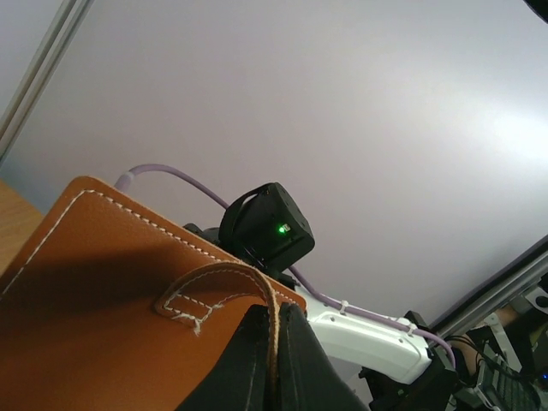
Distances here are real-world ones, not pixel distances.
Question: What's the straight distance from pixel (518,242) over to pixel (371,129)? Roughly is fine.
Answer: 38 cm

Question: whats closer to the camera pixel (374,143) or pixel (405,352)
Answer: pixel (405,352)

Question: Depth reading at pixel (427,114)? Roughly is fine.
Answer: 62 cm

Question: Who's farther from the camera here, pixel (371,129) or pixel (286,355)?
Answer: pixel (371,129)

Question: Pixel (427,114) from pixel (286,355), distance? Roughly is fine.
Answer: 65 cm

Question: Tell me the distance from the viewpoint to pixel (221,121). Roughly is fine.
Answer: 68 cm

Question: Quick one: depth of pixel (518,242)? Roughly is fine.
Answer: 67 cm

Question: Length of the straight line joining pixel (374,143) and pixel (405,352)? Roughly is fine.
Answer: 40 cm

